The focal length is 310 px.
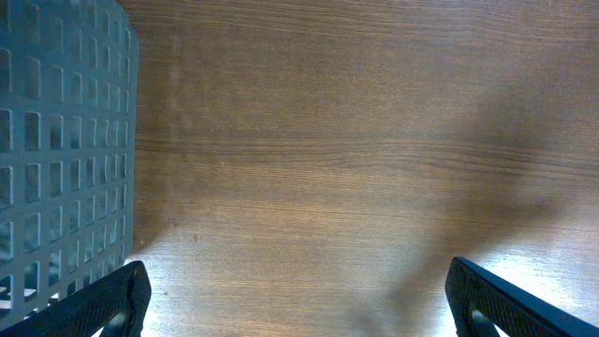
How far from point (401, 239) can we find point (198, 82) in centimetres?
34.1

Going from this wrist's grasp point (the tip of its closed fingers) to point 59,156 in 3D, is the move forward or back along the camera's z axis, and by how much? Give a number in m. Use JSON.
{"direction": "forward", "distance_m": 0.151}

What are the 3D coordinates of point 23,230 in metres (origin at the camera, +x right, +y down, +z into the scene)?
(-0.198, 0.044, 0.214)

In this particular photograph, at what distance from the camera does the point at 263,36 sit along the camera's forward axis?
0.392 m

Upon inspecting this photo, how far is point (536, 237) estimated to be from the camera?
415 millimetres

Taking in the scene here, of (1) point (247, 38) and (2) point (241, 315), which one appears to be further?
(2) point (241, 315)

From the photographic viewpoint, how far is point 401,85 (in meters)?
0.398

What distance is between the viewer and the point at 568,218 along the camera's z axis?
0.413 meters

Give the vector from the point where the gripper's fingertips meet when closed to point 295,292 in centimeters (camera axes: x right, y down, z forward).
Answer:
(-0.7, 13.6, 32.3)

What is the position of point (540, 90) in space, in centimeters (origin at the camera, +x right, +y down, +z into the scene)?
(31.8, -10.5, 39.9)

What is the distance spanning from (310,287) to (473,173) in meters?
0.270

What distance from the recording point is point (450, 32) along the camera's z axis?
0.393 m

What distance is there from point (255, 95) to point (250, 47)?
0.206ft

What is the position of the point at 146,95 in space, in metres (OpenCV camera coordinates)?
(-0.203, -0.097, 0.397)

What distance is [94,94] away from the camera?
0.288 m

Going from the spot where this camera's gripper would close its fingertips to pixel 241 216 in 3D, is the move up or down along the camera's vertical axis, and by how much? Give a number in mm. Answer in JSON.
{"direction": "down", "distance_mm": 30}

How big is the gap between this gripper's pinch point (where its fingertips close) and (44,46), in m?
0.257

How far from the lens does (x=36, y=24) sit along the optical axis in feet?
0.692

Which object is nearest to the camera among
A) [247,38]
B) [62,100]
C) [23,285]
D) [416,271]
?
[23,285]

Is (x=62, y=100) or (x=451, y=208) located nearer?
(x=62, y=100)

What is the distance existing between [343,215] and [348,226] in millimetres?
16

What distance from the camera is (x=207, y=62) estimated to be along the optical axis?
1.293 feet

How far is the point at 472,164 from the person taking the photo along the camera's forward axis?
406mm

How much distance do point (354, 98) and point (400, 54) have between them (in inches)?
3.24

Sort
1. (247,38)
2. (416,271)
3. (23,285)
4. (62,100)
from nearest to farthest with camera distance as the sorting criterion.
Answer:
(23,285), (62,100), (247,38), (416,271)

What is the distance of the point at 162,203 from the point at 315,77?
265 mm
